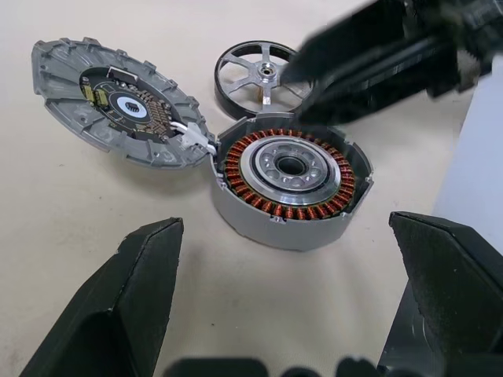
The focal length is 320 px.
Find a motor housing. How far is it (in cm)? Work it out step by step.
Pixel: (290, 169)
Endpoints: (211, 156), (358, 206)
Apparent size = √((358 − 211)² + (206 − 156)²) = 155 px
Real size ≈ 7.3 cm
Distance from the camera = focal length × real size / apparent size = 320 × 7.3 / 155 = 15.1 cm
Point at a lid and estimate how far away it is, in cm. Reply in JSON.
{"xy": [118, 101], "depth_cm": 13.4}
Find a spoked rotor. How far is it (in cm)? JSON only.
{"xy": [264, 74], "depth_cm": 20.5}
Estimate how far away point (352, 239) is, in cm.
16.0
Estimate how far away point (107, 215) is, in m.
0.145
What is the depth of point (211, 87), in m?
0.219
